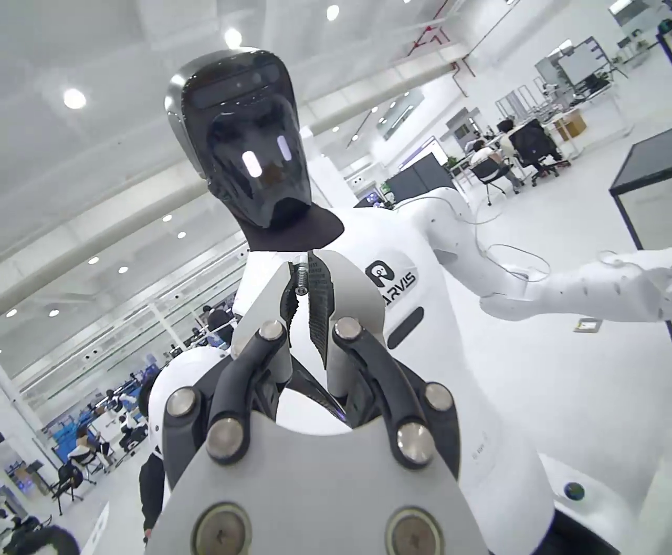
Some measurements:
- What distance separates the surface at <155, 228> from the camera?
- 17.4 feet
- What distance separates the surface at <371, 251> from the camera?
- 1.0 feet
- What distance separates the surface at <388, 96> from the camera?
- 19.2 feet
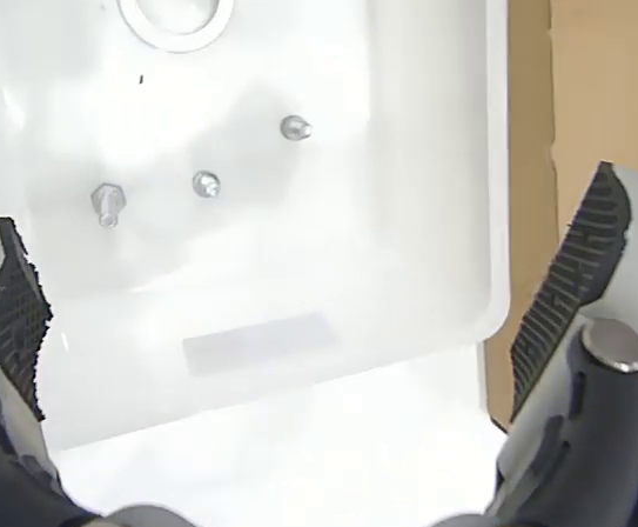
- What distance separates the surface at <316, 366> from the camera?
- 0.7 feet
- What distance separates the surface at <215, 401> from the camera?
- 0.7 feet
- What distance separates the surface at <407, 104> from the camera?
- 1.0 feet
